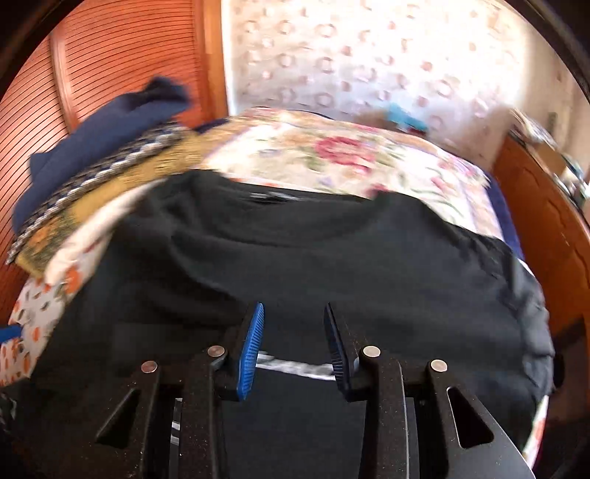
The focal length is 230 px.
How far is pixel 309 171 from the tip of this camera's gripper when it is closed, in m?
0.63

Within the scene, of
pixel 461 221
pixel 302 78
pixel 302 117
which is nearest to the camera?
pixel 461 221

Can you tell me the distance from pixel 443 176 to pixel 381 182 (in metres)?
0.33

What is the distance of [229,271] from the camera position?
13.4 centimetres

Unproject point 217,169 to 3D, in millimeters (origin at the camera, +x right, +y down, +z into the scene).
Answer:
(-246, -259, 678)

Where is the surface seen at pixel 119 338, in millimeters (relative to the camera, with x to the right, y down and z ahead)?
(-104, 53, 99)

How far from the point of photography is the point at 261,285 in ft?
0.42

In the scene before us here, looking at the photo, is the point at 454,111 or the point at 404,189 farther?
the point at 454,111

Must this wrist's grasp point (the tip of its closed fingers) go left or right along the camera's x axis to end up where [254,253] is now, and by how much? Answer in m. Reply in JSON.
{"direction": "left", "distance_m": 0.026}

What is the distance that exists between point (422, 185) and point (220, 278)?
29.90 inches

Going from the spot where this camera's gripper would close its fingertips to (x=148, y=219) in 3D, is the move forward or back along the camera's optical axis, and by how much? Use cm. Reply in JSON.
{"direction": "forward", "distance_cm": 2.8}

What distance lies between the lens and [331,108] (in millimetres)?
1529

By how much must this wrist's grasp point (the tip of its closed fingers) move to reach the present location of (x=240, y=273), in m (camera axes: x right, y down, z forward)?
(-0.033, -0.022, 0.004)

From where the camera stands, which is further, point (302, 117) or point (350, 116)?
point (350, 116)

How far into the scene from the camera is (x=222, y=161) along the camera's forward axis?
70.7 cm

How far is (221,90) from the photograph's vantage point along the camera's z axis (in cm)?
159.5

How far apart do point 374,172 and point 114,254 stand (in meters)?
0.74

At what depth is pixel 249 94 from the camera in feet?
5.43

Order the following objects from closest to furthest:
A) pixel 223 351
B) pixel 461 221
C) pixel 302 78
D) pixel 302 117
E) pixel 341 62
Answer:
pixel 223 351, pixel 461 221, pixel 302 117, pixel 341 62, pixel 302 78

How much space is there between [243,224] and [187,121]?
109.9 centimetres

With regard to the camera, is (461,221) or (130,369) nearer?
(130,369)

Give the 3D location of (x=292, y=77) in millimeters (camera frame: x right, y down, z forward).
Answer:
(-11, -1358, 1426)

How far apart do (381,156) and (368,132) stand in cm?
24.4

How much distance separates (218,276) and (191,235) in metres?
0.04

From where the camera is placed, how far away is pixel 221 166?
0.69 m

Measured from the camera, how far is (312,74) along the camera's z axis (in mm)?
1360

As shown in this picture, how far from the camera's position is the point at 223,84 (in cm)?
158.1
